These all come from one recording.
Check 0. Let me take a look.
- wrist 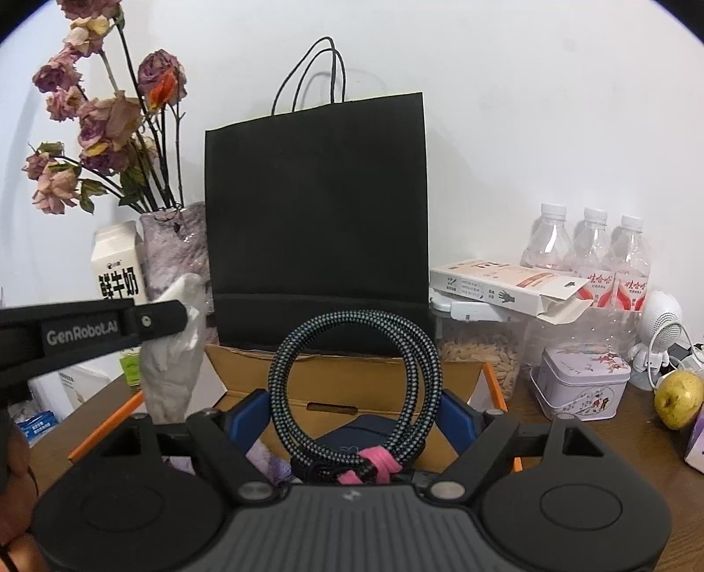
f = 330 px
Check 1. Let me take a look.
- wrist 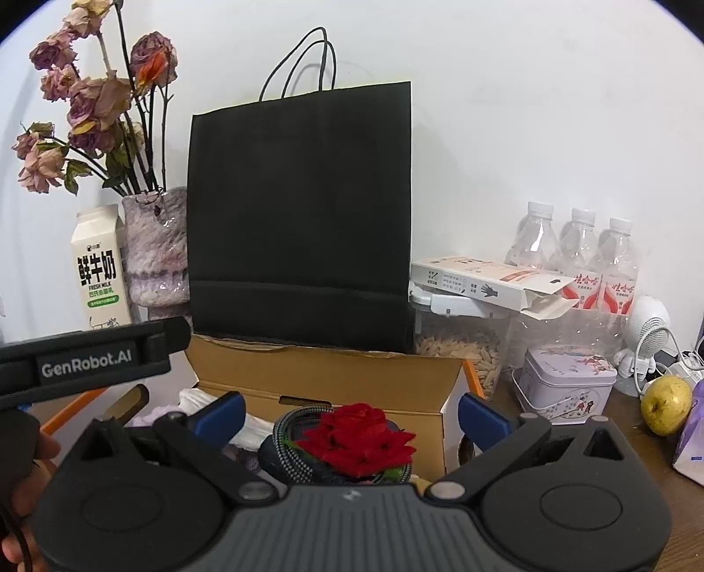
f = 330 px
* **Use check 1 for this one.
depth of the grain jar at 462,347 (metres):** 0.326
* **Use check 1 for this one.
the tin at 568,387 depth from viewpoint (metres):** 0.276
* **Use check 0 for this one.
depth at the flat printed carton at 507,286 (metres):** 0.277
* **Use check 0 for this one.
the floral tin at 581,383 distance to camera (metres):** 0.276
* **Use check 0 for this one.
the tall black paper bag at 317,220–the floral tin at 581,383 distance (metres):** 0.321
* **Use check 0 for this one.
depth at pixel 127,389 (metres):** 0.395
